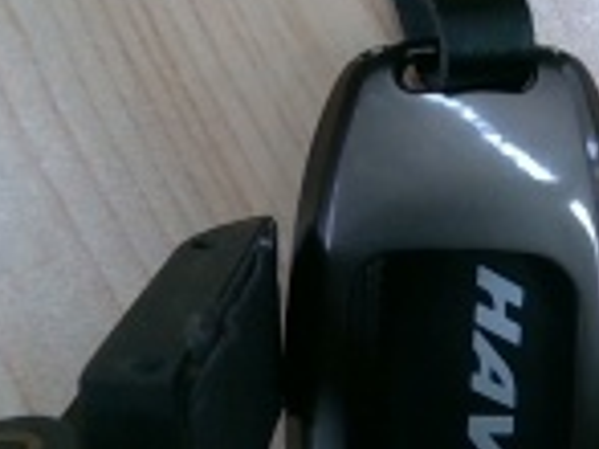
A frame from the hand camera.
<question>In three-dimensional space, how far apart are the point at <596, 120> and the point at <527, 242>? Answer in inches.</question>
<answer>0.6</answer>
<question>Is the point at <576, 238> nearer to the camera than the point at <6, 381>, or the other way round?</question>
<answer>point at <576, 238></answer>
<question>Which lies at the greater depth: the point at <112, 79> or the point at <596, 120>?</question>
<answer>point at <112, 79></answer>
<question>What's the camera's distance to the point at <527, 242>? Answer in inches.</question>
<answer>3.7</answer>
